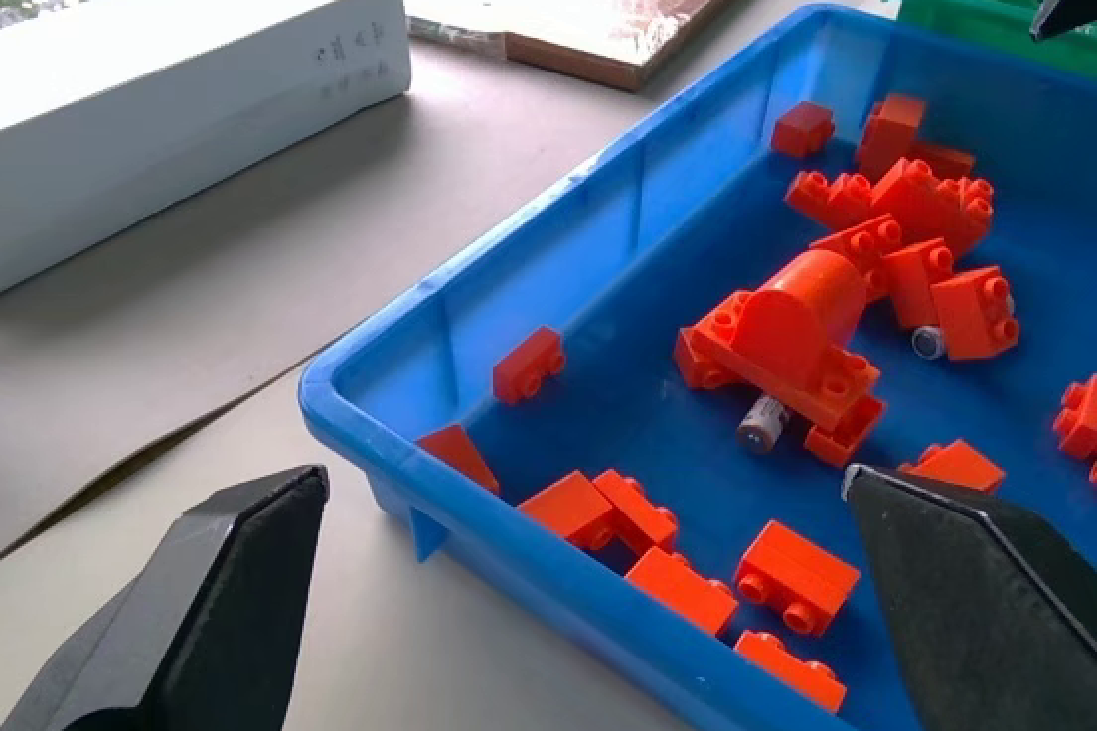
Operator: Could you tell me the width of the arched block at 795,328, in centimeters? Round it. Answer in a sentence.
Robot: The arched block at 795,328 measures 4cm across.
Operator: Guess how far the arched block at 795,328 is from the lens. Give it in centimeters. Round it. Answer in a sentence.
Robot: In this image, the depth of the arched block at 795,328 is roughly 25cm.
